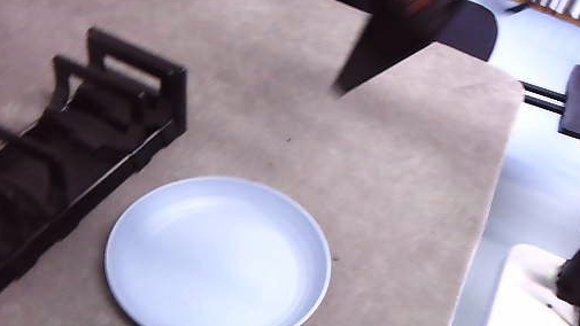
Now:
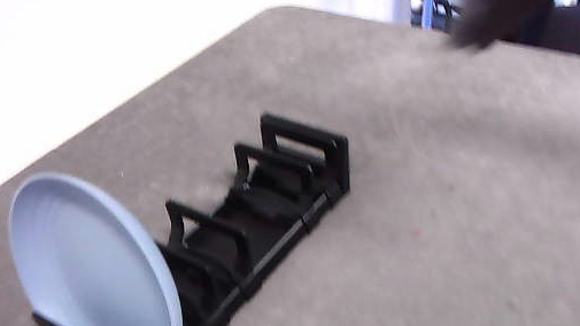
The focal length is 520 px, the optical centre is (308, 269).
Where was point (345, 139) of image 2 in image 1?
[184, 71]
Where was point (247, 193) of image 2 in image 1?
[66, 116]
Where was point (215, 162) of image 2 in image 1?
[29, 78]
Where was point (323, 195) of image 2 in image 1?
[156, 131]
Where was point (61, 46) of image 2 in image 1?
out of view
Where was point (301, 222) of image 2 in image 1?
[129, 157]
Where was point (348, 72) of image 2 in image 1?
[191, 4]
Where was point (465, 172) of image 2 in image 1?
[304, 127]
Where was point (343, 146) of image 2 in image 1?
[182, 79]
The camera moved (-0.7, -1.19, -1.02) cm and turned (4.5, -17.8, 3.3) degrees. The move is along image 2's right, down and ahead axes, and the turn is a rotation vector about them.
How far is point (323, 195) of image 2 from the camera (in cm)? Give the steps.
Same point in image 1: (156, 131)
Lens distortion: small
With the camera's turn undone = (156, 131) rotated by (-4.5, 17.8, -3.3) degrees = (317, 183)
Disparity in y = 183 - 195 = -12 px
Pixels from centre = 183 - 269 = -86 px
Depth = (focal length * move down - pixels from centre * move ahead) / disparity = (520 * (-1.19) - (-86) * (-1.02)) / (-12) = (-618.8 - 87.72) / (-12) = -706.52 / (-12) = 58.9 cm
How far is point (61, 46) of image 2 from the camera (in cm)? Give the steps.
Same point in image 1: out of view, so can't triangulate
Depth by eye ~ 71.6 cm
